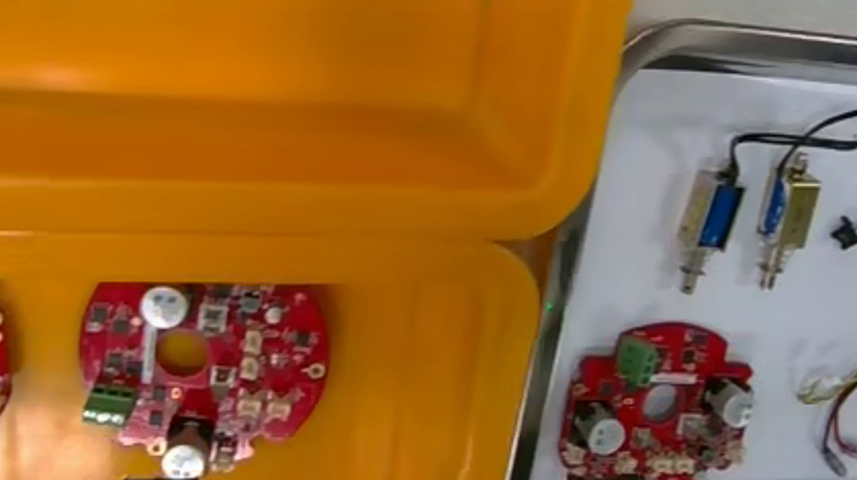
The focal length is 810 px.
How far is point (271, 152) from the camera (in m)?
0.247
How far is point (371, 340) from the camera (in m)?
0.318
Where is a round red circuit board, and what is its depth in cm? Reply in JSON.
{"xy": [234, 368], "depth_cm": 29.6}
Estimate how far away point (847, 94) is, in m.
0.332
